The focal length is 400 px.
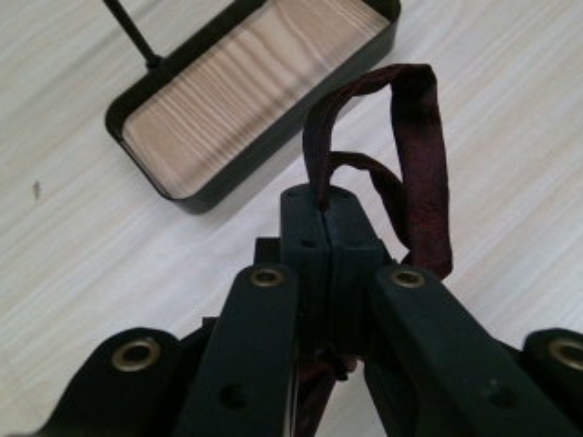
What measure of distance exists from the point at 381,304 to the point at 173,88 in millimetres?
262

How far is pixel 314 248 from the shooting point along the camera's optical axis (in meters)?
0.085

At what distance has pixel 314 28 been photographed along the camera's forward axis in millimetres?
285

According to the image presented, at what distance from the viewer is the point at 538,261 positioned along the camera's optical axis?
226 millimetres

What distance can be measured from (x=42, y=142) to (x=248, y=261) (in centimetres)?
19.7

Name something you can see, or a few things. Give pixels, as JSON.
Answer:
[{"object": "strap", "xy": [416, 155]}]

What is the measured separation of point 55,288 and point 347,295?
9.96 inches

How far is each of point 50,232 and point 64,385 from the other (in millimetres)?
106

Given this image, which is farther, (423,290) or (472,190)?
(472,190)

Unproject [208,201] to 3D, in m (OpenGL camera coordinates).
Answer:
(-0.053, 0.011, -0.254)

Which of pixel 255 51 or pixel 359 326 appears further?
pixel 255 51

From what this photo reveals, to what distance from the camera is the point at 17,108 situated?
32.2cm

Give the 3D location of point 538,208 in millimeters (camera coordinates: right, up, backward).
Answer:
(146, 6, -234)

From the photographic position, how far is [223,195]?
0.862 ft

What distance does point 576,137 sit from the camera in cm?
24.3

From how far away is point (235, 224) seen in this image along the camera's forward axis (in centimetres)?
26.0

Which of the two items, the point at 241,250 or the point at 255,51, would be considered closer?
the point at 241,250

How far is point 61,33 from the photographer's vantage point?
13.34 inches
